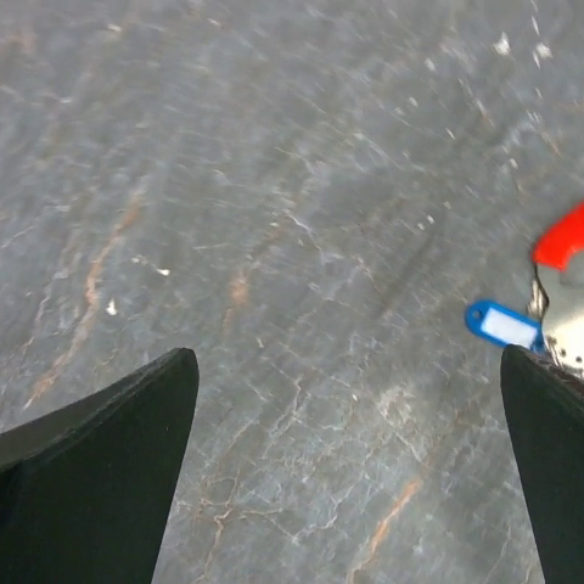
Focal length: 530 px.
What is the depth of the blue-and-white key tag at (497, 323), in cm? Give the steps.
Real span: about 4.9 cm
Endpoints: (466, 310), (542, 344)
Span in the image = sqrt((542 - 466)^2 + (344 - 310)^2) = 83 px
Depth = focal length * real span / span in the image = 530 * 4.9 / 83 = 31.3 cm
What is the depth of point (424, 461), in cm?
32.3
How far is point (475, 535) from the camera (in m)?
0.315
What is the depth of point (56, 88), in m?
0.389
